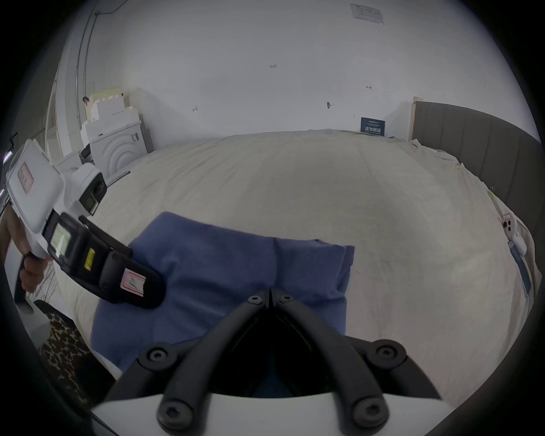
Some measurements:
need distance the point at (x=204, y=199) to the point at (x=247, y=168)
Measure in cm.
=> approx. 14.0 centimetres
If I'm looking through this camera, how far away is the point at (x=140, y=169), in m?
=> approx. 0.576 metres
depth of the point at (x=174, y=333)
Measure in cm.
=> approx. 9.8 centimetres
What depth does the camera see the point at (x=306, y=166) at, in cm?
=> approx. 34.8 centimetres
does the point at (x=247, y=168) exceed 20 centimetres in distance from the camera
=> yep
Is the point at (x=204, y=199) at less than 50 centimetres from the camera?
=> yep
